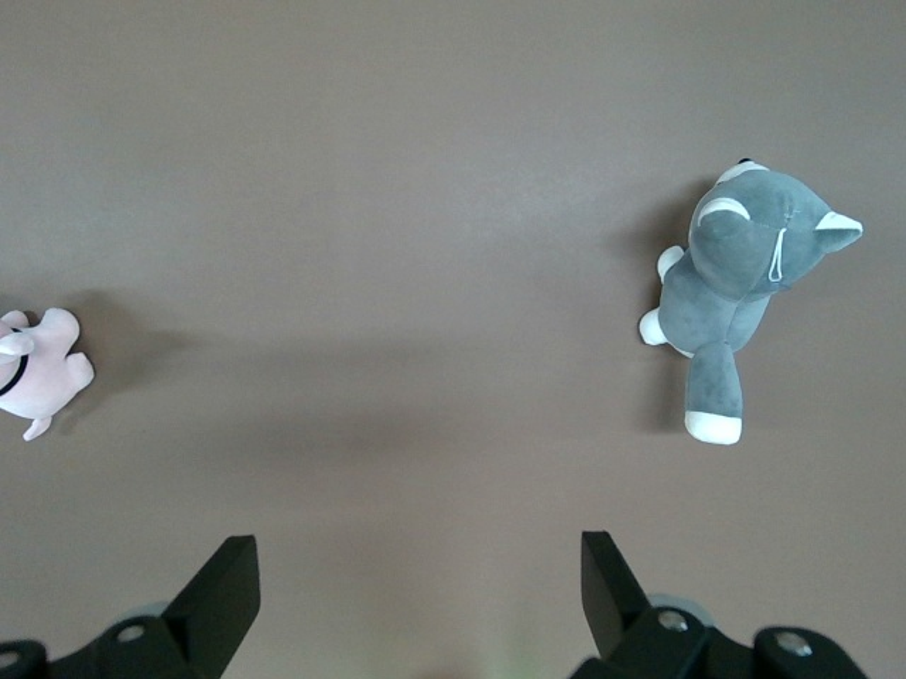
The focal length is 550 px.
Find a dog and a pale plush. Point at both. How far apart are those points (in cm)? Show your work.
Dog: at (736, 268), depth: about 48.3 cm
Pale plush: at (36, 372), depth: about 56.9 cm
Difference across the image: about 69.6 cm
Depth difference = 56.9 - 48.3 = 8.6 cm
Total distance = sqrt(difference across the image^2 + depth difference^2) = sqrt(69.6^2 + 8.6^2) = 70.1 cm
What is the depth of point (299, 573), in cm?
67.5
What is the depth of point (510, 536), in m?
0.667
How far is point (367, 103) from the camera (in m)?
0.591
